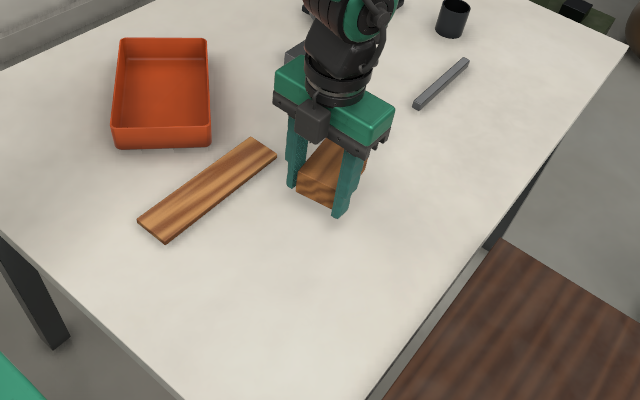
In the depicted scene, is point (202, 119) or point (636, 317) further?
point (636, 317)

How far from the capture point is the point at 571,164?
1.95 meters

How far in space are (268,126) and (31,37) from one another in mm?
1539

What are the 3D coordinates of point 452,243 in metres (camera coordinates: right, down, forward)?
(0.183, 0.060, 0.769)

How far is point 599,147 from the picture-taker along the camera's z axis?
2.02 m

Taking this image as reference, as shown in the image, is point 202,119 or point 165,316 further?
point 202,119

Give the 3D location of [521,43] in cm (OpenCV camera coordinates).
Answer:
(40.6, -31.5, 111.8)

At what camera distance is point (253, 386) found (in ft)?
2.00

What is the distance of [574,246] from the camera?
67.26 inches

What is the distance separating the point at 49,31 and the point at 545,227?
186.4 centimetres

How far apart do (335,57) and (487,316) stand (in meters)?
0.37

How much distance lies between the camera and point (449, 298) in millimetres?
1537

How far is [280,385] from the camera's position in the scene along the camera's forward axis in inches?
24.18

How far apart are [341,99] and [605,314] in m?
0.44

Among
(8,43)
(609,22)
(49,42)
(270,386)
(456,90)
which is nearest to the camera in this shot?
(270,386)

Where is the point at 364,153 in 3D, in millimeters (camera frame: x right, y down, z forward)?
(46, -48, 577)

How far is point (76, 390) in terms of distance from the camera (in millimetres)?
1267

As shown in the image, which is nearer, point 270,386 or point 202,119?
point 270,386

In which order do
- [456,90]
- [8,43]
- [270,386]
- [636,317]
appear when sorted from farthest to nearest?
[8,43]
[636,317]
[456,90]
[270,386]

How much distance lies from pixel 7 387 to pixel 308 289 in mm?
336

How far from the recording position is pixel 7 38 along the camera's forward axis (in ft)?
6.31

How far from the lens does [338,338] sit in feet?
2.16

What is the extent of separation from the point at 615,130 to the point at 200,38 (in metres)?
1.76
